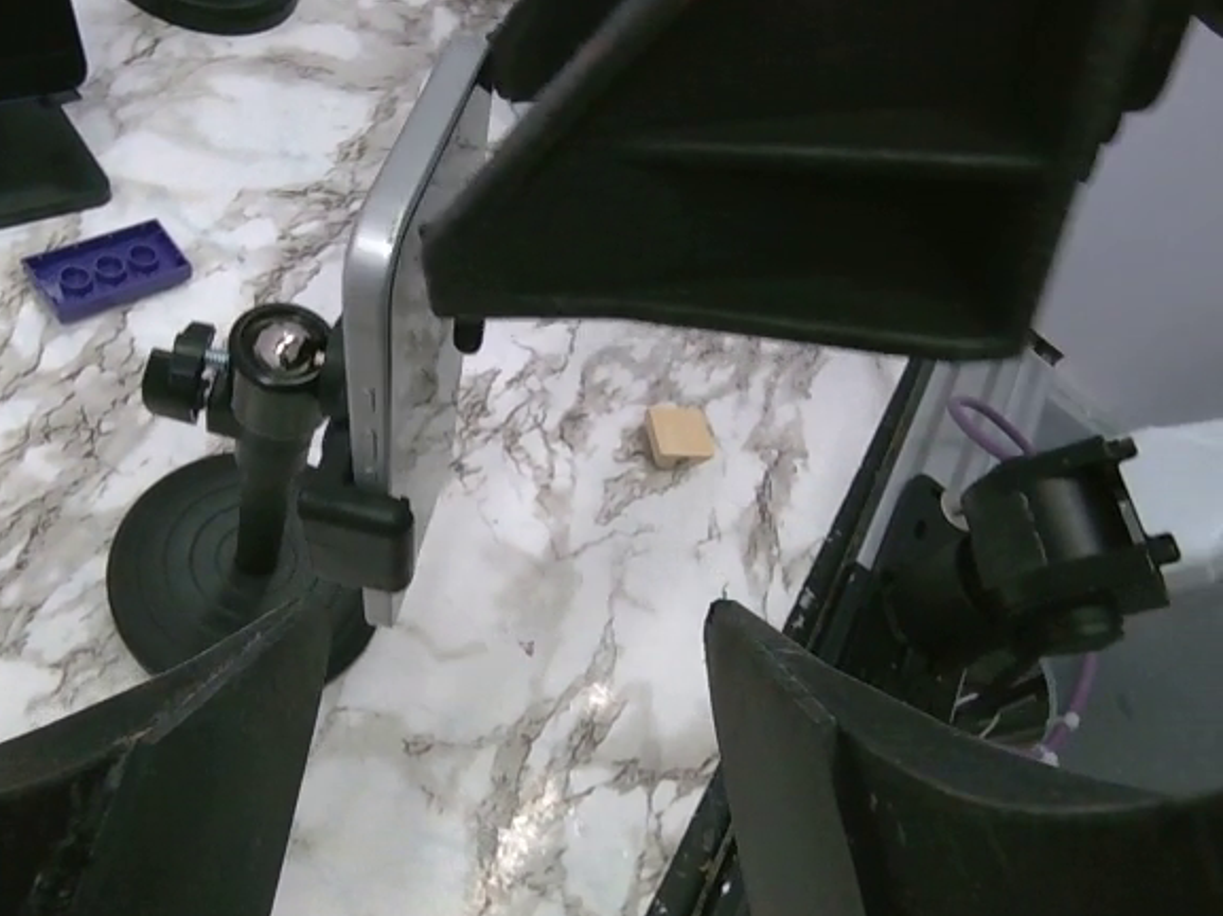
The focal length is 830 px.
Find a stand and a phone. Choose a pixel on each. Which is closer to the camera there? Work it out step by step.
Stand: at (5, 166), depth: about 38.7 cm
Phone: at (401, 353), depth: about 15.1 cm
Depths: 15.1 < 38.7
Answer: phone
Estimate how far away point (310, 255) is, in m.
0.438
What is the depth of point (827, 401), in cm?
53.7
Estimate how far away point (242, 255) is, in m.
0.423
